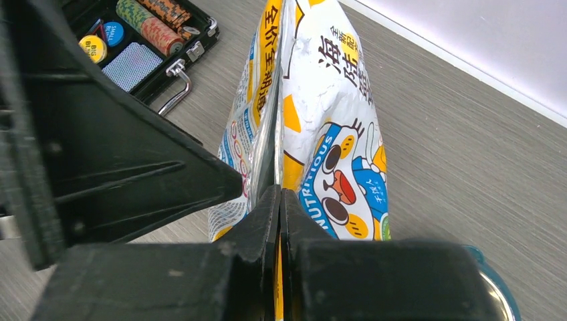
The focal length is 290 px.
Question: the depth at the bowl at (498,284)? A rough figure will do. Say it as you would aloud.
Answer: Twelve inches

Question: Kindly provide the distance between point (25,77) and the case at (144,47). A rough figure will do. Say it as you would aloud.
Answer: Seventeen inches

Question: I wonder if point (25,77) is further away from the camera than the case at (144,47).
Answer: No

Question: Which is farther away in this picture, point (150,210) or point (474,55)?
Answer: Point (474,55)

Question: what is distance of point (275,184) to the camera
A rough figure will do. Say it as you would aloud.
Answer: Six inches

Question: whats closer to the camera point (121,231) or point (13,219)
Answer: Point (13,219)

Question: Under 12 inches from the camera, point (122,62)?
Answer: No

